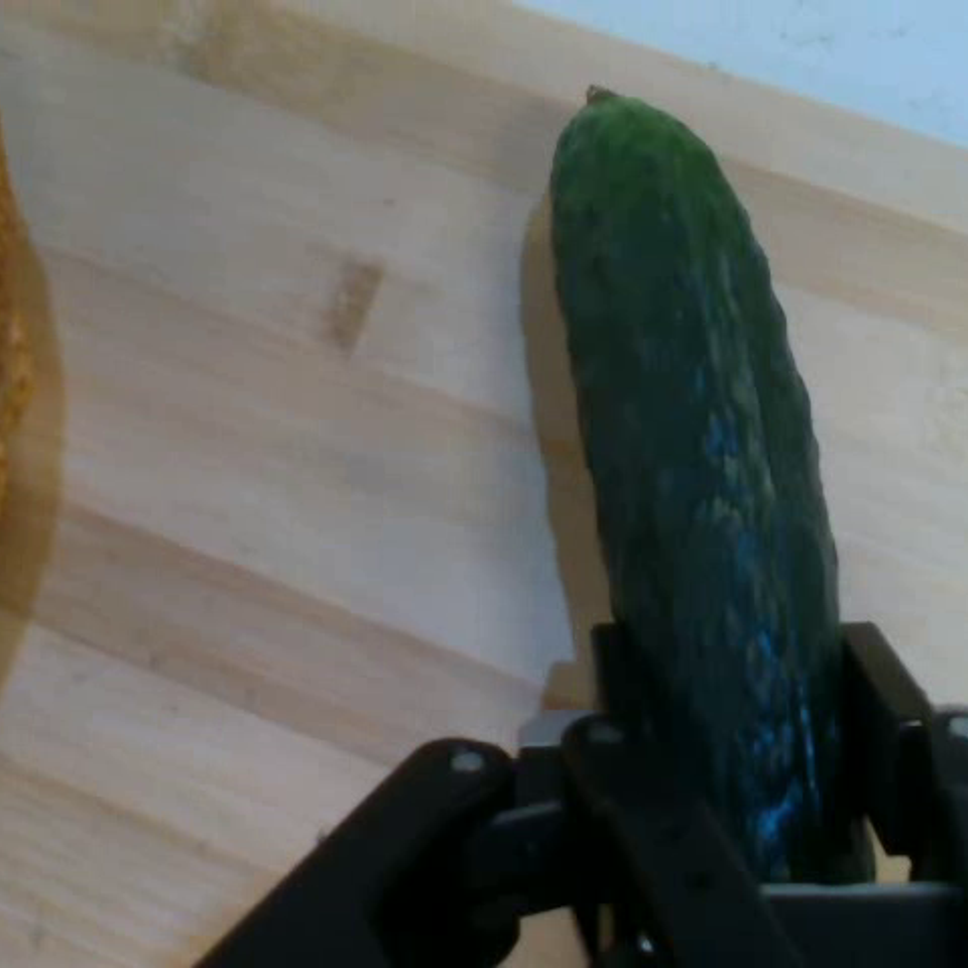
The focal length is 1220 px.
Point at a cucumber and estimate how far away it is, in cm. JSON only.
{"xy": [706, 487], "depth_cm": 16.5}
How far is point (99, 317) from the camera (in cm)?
25.4
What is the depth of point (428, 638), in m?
0.231
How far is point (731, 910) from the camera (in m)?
0.099
